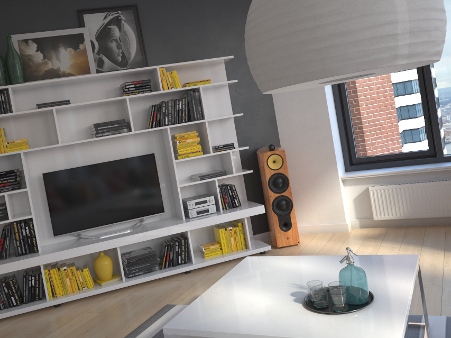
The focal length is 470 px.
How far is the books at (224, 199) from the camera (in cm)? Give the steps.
Endpoints: (221, 186), (226, 209)
True size ≈ 24.4 cm
Size in pixels = √((226 − 221)² + (209 − 186)²) = 24 px
Distance = focal length × true size / size in pixels = 470 × 24.4 / 24 = 477.8 cm
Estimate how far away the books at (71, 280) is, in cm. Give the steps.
Endpoints: (67, 264), (75, 292)
True size ≈ 27.3 cm
Size in pixels = √((75 − 67)² + (292 − 264)²) = 29 px
Distance = focal length × true size / size in pixels = 470 × 27.3 / 29 = 442.4 cm
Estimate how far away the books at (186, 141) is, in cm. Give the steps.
Endpoints: (175, 143), (199, 139)
True size ≈ 25.4 cm
Size in pixels = √((199 − 175)² + (143 − 139)²) = 24 px
Distance = focal length × true size / size in pixels = 470 × 25.4 / 24 = 497.4 cm
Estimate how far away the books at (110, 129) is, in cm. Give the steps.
Endpoints: (90, 131), (129, 125)
True size ≈ 39.0 cm
Size in pixels = √((129 − 90)² + (131 − 125)²) = 39 px
Distance = focal length × true size / size in pixels = 470 × 39.0 / 39 = 470.0 cm
